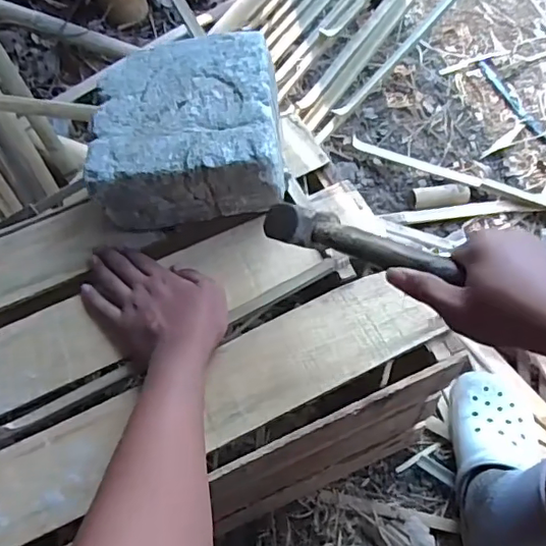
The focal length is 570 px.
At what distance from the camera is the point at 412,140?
1.099 metres

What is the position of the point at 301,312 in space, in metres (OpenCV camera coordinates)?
(0.028, 0.040, 0.581)

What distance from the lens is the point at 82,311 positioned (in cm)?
59.0

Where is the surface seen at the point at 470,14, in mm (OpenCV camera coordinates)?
(426, -559, 1240)

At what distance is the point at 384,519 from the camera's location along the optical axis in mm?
795

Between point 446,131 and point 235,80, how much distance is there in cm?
63.3

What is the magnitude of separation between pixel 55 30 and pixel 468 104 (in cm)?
82.4

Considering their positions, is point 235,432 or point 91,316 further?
point 91,316

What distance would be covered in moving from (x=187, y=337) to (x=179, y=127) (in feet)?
0.716

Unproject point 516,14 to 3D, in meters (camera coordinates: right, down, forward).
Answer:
(0.530, -0.561, 1.245)

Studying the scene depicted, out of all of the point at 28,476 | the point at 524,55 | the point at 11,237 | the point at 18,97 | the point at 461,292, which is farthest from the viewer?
the point at 524,55

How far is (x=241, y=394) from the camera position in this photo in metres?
0.544

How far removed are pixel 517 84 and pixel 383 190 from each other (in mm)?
382

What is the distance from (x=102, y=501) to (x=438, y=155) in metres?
0.901

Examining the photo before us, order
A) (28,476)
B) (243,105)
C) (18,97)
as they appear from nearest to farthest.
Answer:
(28,476), (243,105), (18,97)

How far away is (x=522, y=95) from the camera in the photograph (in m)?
1.138

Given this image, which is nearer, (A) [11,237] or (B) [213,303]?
(B) [213,303]

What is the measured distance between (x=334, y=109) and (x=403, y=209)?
0.703 ft

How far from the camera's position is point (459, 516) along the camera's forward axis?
2.543 feet

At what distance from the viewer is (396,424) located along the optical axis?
68.8 centimetres

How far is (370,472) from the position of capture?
833 mm

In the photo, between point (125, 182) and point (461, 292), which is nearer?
point (461, 292)

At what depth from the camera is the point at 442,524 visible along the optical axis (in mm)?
786
